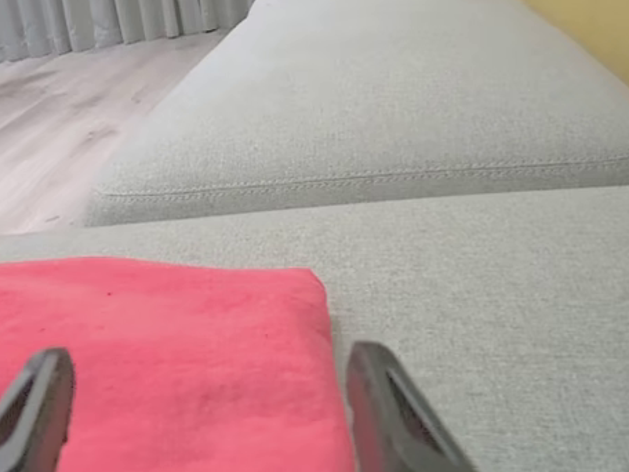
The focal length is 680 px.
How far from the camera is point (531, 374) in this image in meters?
0.26

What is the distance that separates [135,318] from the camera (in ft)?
0.79

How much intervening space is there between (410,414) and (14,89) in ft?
10.65

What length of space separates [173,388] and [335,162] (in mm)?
424

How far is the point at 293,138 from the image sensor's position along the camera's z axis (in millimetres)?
651

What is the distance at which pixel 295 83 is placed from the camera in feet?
2.54

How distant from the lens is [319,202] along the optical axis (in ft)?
2.01

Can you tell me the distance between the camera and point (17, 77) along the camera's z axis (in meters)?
3.21

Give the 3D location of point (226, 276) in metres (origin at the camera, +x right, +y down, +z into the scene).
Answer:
(-0.035, 0.016, 0.270)

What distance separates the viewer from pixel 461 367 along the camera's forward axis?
0.863 feet

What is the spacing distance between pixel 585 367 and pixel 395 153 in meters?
0.37

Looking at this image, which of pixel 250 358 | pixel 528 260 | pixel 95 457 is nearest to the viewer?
pixel 95 457

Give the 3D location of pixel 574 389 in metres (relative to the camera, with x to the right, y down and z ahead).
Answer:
(0.090, 0.055, 0.251)

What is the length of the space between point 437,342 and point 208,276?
0.312ft

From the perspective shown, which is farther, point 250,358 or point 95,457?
point 250,358

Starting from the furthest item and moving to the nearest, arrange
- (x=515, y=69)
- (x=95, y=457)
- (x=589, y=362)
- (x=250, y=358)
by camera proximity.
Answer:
(x=515, y=69) → (x=589, y=362) → (x=250, y=358) → (x=95, y=457)

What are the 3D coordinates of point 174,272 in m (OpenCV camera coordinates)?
(-0.056, 0.014, 0.268)

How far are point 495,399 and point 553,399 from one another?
0.02m

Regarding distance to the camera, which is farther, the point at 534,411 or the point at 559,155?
the point at 559,155

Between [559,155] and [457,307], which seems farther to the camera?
[559,155]

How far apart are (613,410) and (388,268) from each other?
5.05 inches

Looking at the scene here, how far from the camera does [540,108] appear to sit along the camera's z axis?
64.9cm

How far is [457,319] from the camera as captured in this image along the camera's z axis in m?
0.29
